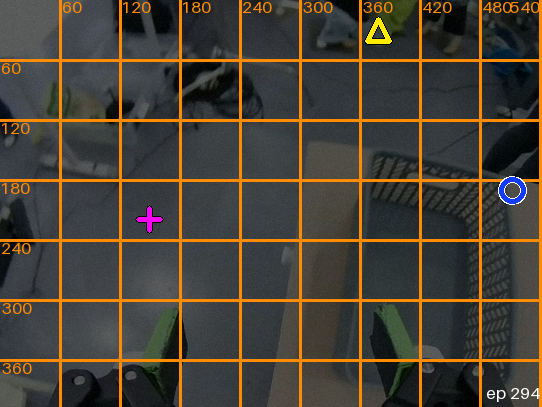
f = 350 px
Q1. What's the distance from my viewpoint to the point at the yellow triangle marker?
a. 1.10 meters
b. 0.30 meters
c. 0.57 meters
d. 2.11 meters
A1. d.

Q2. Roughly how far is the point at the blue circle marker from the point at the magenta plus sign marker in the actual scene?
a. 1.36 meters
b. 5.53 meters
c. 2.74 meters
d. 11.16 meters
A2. a.

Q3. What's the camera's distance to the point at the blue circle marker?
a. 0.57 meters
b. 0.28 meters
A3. a.

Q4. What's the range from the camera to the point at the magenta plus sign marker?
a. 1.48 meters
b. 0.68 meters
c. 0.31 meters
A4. a.

